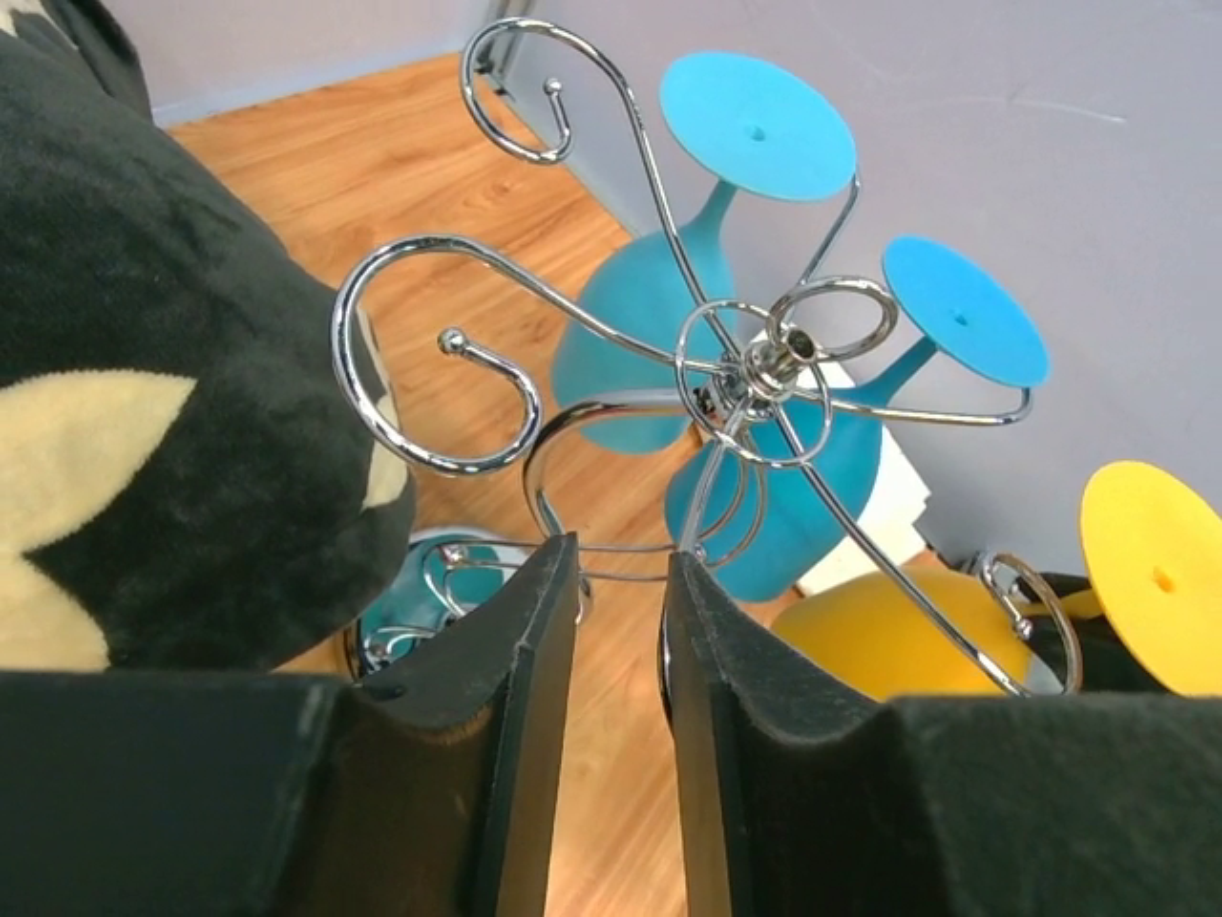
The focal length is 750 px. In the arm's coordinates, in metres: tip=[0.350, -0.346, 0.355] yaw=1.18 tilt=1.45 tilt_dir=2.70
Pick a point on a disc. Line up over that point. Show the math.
Disc: at (1152, 535)
Spot straight below the gripper: (357, 792)
Gap right in the image ≈ 0.172 m
Gap up in the image ≈ 0.042 m
Image right, in the arm's axes = (cos(yaw), sin(yaw)) = (cos(1.18), sin(1.18)) = (0.381, 0.925)
Image up, in the arm's axes = (-sin(yaw), cos(yaw)) = (-0.925, 0.381)
Move = gap right × image right + gap up × image up = 0.172 × (0.381, 0.925) + 0.042 × (-0.925, 0.381) = (0.027, 0.175) m
Goal = tip + move = (0.350, -0.346) + (0.027, 0.175) = (0.377, -0.171) m
Length of the move = √(0.027² + 0.175²) = 0.177 m
Lined up before moving (within 0.02 m)? 0.177 ≥ 0.02, so no
